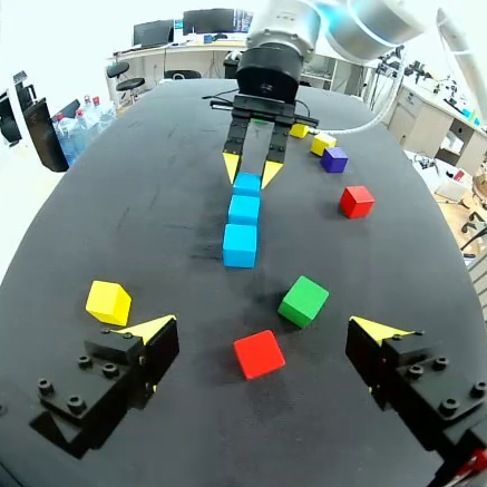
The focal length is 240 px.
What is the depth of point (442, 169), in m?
1.609
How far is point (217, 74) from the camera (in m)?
2.511
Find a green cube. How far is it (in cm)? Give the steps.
Location: (303, 300)
Edges: (287, 292), (319, 313)
Apparent span = sqrt((319 - 287)^2 + (313 - 292)^2) = 38 px
True span ≈ 3.2 cm
Distance from the camera = focal length * true span / apparent span = 240 * 3.2 / 38 = 20.2 cm
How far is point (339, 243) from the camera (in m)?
0.263
